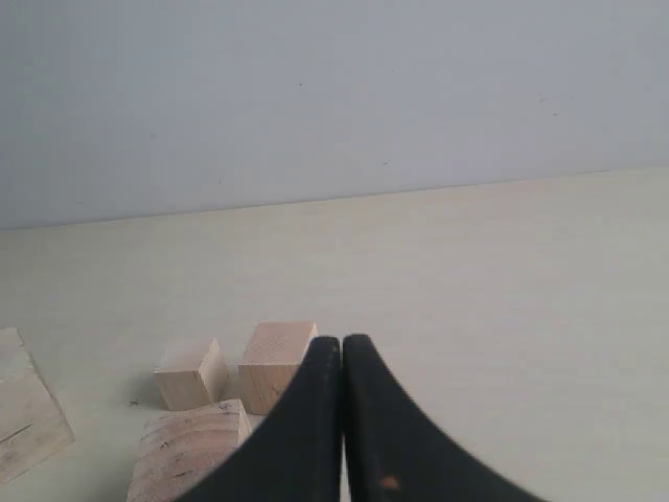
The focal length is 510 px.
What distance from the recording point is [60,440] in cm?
38.4

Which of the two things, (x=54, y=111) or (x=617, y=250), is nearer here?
(x=617, y=250)

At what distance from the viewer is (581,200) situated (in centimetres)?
60.7

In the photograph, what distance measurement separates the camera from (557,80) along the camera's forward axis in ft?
2.00

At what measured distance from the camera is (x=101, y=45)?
66.5 cm

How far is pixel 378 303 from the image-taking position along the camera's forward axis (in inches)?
18.99

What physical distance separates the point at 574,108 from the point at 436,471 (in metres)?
0.65

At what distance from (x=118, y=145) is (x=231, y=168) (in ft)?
0.54

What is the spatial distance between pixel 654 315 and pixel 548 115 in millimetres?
296

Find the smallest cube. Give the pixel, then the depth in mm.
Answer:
(190, 372), 389 mm

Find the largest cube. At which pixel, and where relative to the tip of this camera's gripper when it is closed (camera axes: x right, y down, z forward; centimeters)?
(26, 419), offset (-21.6, 9.9, 24.4)

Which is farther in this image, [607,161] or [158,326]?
[607,161]

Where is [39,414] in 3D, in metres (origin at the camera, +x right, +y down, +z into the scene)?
(-0.209, 0.131, 0.371)

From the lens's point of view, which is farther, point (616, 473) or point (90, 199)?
point (90, 199)

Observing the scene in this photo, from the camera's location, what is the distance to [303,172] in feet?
2.33

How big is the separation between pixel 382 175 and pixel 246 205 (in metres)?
0.20

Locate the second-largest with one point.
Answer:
(189,453)

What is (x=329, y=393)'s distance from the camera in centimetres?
9.0

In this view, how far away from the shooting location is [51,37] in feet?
2.19

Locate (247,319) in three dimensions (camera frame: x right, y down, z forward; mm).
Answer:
(-82, 85, 491)
